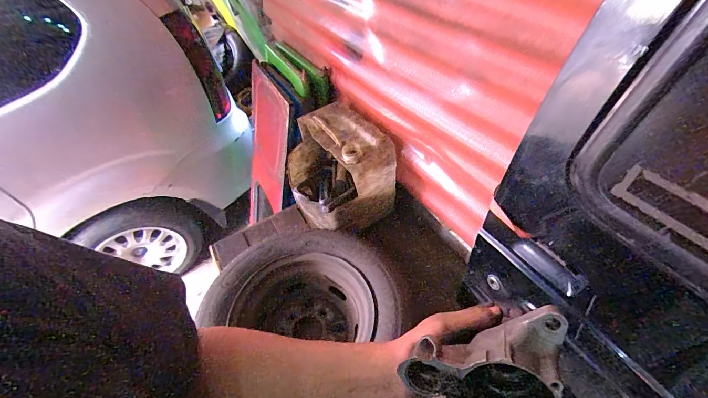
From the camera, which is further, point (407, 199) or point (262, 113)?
point (262, 113)

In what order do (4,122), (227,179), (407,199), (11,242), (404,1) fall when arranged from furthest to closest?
(227,179), (4,122), (407,199), (404,1), (11,242)

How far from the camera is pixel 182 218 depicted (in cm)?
157.7

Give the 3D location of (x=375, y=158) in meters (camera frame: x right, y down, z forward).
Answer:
(0.055, -0.102, 0.860)

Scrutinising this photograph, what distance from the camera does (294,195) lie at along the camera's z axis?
936mm

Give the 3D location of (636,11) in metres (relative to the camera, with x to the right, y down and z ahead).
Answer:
(0.267, -0.177, 0.322)

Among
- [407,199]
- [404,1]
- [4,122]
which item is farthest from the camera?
[4,122]

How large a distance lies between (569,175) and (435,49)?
0.333 metres

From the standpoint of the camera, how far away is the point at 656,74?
337 millimetres

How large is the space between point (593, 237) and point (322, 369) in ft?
1.394

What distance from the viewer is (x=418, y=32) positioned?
0.647 m

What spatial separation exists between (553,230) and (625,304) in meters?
0.190

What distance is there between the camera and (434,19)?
60.6 centimetres

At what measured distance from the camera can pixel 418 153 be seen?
0.871m

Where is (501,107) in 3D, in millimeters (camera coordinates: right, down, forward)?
(261, -162, 600)

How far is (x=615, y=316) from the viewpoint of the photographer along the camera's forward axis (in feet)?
1.943

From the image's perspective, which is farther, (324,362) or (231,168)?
(231,168)

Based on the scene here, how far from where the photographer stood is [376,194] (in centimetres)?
93.9

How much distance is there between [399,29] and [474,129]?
0.823 feet

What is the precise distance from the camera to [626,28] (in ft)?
1.092

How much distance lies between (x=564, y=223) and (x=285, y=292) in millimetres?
627

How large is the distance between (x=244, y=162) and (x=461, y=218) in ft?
3.530

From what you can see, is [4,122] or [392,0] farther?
[4,122]
